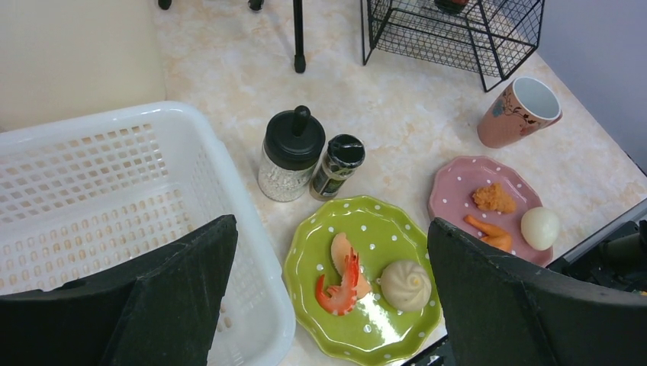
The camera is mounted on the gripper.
Of the green plate at column 376, row 335 and the mug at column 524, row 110, the object with the smaller distance to the gripper's fingertips is the green plate.
To line up with the gripper, the white basket at column 120, row 177 should be shifted sideways, as seen in the image, to the right.
The way the white basket at column 120, row 177 must go, vertically in the frame, to land at the mug is up.
